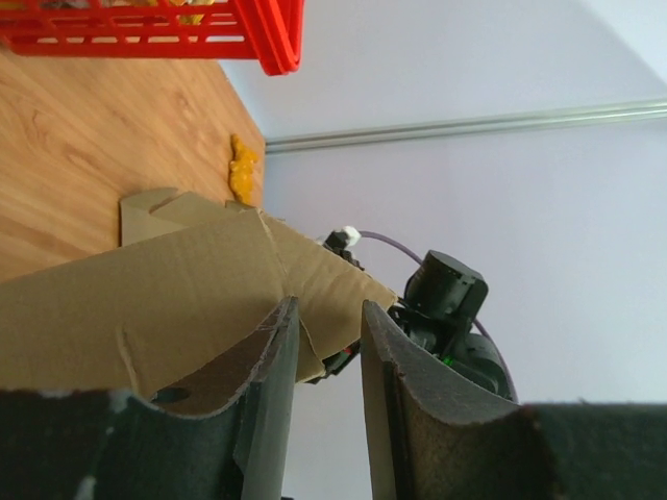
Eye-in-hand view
1. Between the spot at pixel (640, 381) and the spot at pixel (468, 121), which is nearer the lens?
spot at pixel (640, 381)
2. Between the spot at pixel (507, 335) and the spot at pixel (204, 405), which is nearer the lens?
spot at pixel (204, 405)
3. Between the spot at pixel (48, 110) and the spot at pixel (302, 360), which is nearer the lens?
spot at pixel (302, 360)
4. Tell me the distance from the viewpoint to the spot at pixel (272, 231). Use mm. Leave out the unit.
159
5. The spot at pixel (272, 231) is how far from the spot at pixel (204, 405), in mm? Leave out the unit.
97
6. Can you measure the spot at pixel (468, 121) to the spot at pixel (302, 360), in mm? Leave out the unit.
992
